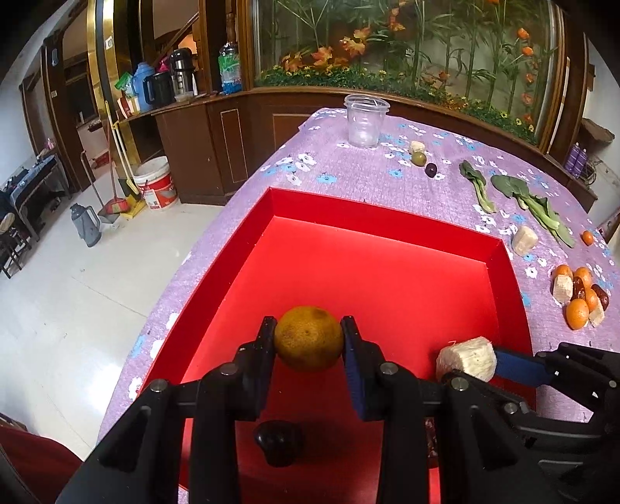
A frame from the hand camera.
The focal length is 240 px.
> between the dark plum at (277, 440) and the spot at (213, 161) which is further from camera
spot at (213, 161)
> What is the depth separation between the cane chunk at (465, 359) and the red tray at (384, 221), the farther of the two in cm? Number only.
10.4
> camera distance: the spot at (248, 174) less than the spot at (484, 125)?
no
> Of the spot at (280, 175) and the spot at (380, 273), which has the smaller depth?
spot at (380, 273)
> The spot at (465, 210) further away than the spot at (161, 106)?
no
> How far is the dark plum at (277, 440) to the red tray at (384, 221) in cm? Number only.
18.6
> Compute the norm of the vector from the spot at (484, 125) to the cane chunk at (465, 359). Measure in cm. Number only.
137.4
